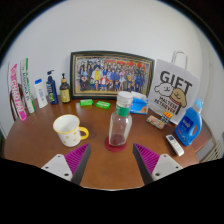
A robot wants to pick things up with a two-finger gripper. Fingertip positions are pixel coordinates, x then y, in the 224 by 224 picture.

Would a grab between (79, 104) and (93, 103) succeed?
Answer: Yes

